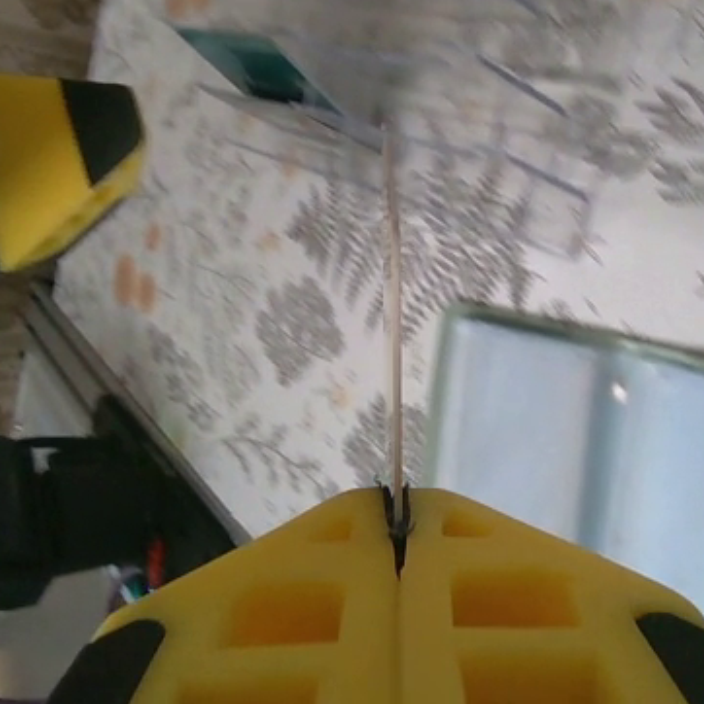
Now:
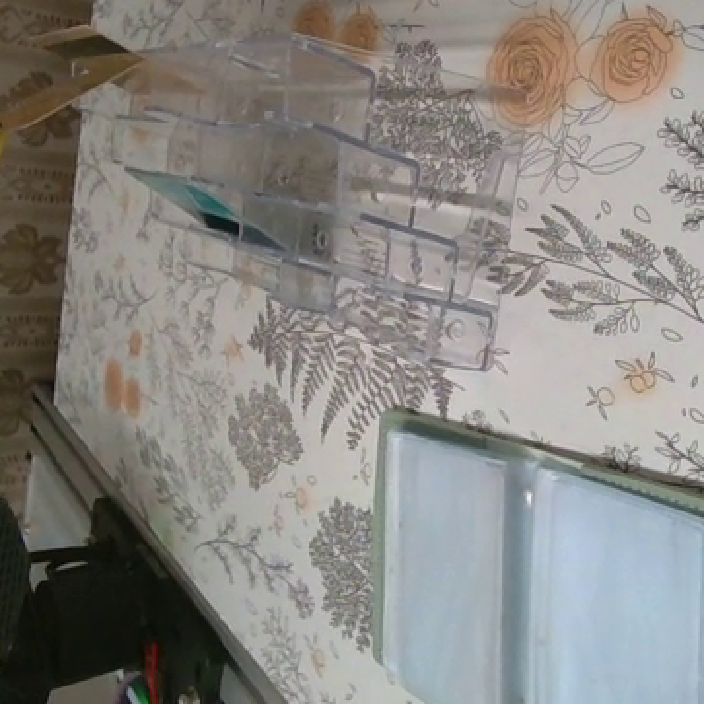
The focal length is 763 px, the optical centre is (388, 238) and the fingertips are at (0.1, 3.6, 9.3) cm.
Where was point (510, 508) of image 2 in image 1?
[596, 402]
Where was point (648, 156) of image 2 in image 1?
out of view
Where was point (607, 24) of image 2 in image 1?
out of view
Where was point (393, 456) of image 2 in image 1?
[458, 346]
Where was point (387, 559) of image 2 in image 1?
[442, 454]
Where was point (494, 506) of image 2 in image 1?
[577, 400]
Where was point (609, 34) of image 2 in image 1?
out of view
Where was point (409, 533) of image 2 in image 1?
[471, 428]
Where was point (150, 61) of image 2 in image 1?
out of view
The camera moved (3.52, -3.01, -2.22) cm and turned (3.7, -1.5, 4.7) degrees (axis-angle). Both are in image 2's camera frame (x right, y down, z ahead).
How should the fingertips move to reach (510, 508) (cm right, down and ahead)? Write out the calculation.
Match in image 1: (596, 402)
Lens distortion: small
With the camera's turn undone = (596, 402) rotated by (-3.7, 1.5, -4.7) degrees = (636, 437)
Disparity in x = 636 − 510 = 126 px
Pixels from centre = 636 − 388 = 248 px
Depth = (focal length × move right − pixels from centre × move ahead) ÷ disparity = (763 × 3.52 − 248 × (-2.22)) ÷ 126 = (2685.76 − (-550.56)) ÷ 126 = 3236.32 ÷ 126 = 25.7 cm
Right of the camera = (x − centre x) × depth ÷ focal length = (510 − 388) × 25.7 ÷ 763 = 4.1 cm
Down from the camera = (y − centre y) × depth ÷ focal length = (508 − 238) × 25.7 ÷ 763 = 9.1 cm
From the fingertips = (right, down, depth) − fingertips = (4.1, 9.1, 25.7) − (0.1, 3.6, 9.3) = (4.0, 5.5, 16.4) cm
Would the fingertips close on that exact spot? no
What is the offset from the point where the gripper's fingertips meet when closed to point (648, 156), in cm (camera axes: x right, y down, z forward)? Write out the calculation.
Match in image 1: out of view, so can't triangulate
Depth by eye ≈ 22.9 cm
Right of the camera = (x − centre x) × depth ÷ focal length = (648 − 388) × 22.9 ÷ 763 = 7.8 cm
Down from the camera = (y − centre y) × depth ÷ focal length = (156 − 238) × 22.9 ÷ 763 = -2.5 cm
From the fingertips = (right, down, depth) − fingertips = (7.8, -2.5, 22.9) − (0.1, 3.6, 9.3) = (7.7, -6.1, 13.6) cm
Would the fingertips close on that exact spot? no
